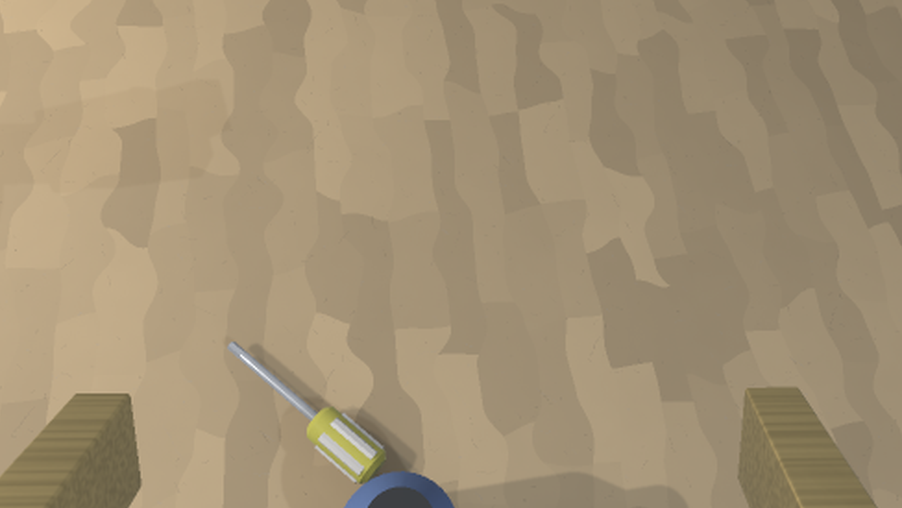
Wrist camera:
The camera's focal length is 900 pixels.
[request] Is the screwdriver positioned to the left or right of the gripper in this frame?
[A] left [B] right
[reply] A
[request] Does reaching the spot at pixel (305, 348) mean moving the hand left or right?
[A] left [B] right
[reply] A
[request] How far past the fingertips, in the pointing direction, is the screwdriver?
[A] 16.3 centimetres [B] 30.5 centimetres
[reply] B
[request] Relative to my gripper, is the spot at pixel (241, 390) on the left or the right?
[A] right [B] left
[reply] B
